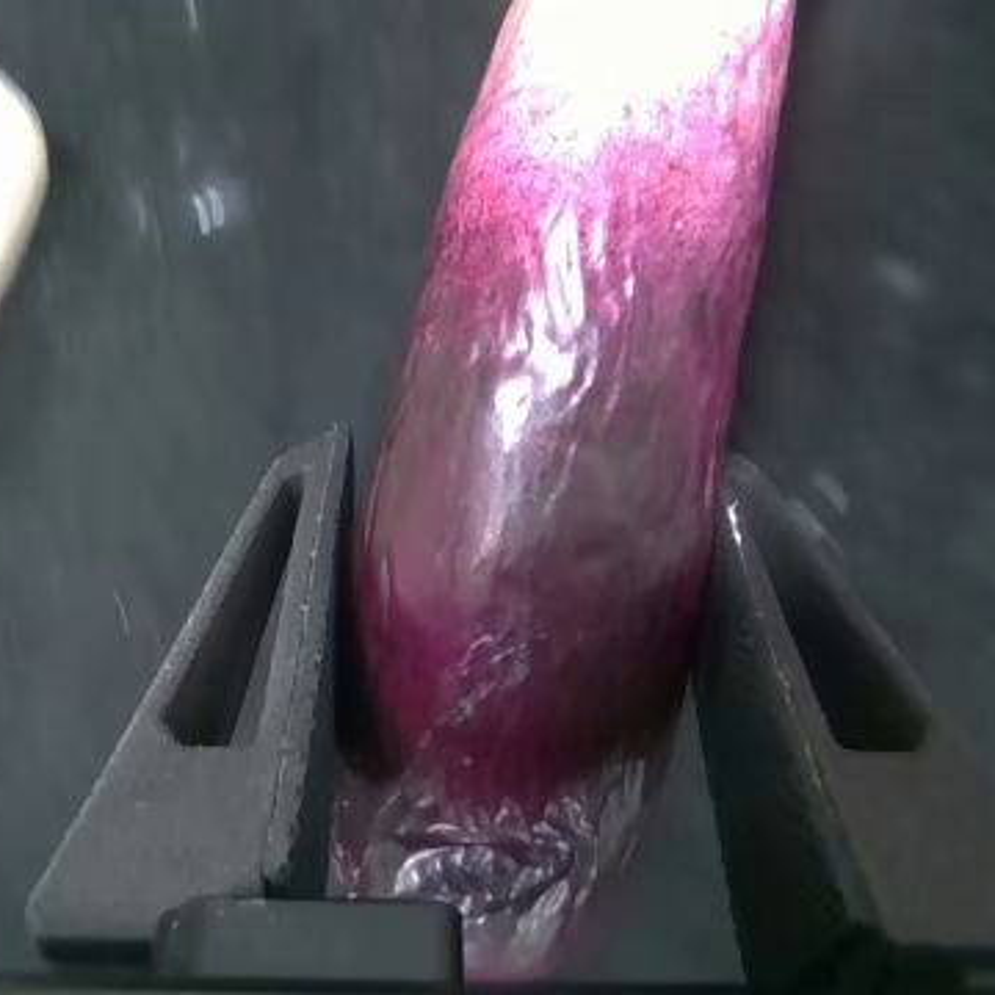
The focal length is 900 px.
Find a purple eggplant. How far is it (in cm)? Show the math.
Position in the image: (584, 415)
Endpoints: (379, 446), (714, 502)
Size in the image = √((714 − 379)² + (502 − 446)²) = 340 px
True size ≈ 4.5 cm
Distance from the camera = focal length × true size / size in the image = 900 × 4.5 / 340 = 11.9 cm
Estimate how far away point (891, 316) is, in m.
0.13
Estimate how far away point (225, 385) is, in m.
0.14
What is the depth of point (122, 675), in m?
0.15
